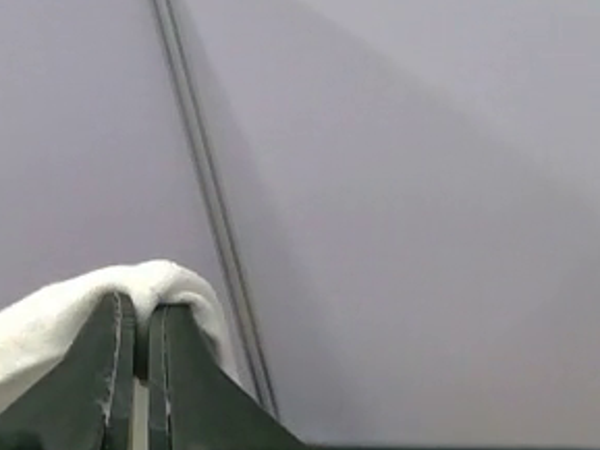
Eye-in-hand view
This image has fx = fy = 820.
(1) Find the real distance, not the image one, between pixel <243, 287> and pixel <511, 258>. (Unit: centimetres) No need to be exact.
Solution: 50 centimetres.
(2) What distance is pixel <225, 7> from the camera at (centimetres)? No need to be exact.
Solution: 120 centimetres.
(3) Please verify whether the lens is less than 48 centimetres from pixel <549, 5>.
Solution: No.
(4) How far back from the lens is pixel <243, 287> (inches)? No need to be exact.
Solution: 54 inches.
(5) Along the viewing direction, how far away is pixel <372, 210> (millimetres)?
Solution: 1133 millimetres.
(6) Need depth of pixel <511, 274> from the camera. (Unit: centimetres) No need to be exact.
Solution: 102 centimetres.
